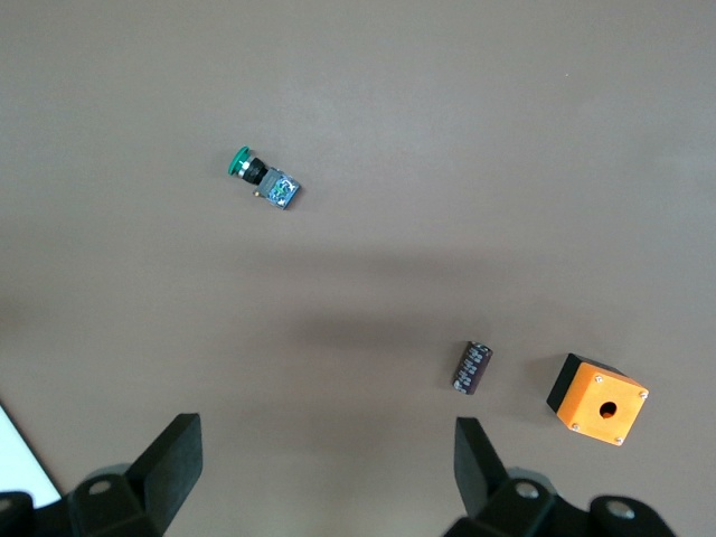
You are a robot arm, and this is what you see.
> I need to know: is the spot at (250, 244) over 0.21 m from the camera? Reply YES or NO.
YES
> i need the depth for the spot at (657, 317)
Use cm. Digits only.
55.1
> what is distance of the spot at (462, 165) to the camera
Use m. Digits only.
0.511
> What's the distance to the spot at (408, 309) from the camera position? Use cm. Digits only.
54.6
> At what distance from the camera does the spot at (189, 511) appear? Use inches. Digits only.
23.6
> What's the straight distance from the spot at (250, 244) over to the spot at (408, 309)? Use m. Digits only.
0.212
